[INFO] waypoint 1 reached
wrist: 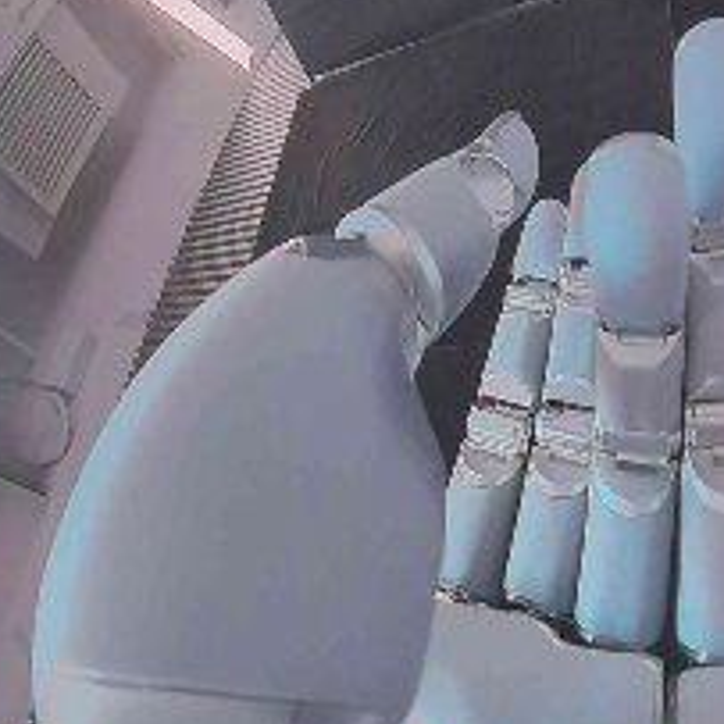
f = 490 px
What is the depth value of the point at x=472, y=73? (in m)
About 1.07 meters
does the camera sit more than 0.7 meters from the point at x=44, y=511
Yes
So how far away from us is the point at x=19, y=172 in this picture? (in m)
About 1.48 meters
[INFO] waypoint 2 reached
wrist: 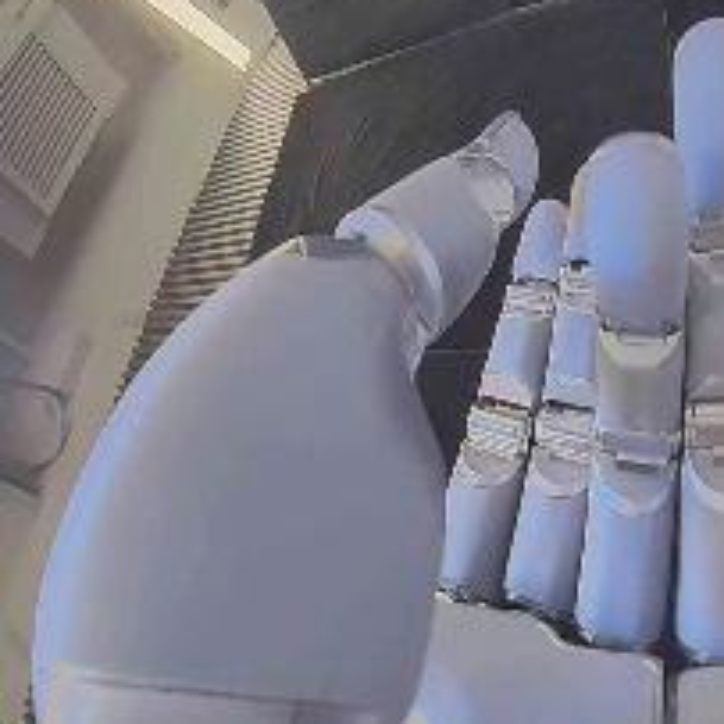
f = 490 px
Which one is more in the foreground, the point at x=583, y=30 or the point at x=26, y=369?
The point at x=583, y=30
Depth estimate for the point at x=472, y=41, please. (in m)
About 1.13 meters
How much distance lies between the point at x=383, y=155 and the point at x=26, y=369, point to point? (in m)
About 1.36 meters
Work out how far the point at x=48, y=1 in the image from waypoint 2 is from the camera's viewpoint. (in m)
About 1.36 meters
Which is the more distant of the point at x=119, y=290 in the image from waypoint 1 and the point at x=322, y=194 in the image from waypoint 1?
The point at x=119, y=290 in the image from waypoint 1
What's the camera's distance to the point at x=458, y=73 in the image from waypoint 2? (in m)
About 1.11 meters
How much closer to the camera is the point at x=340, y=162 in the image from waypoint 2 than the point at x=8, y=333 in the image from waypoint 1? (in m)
0.27 meters
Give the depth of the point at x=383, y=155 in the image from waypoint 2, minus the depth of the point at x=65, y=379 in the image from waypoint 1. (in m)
-0.35 meters
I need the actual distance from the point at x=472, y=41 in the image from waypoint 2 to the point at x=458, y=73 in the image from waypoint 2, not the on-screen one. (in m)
About 0.11 meters
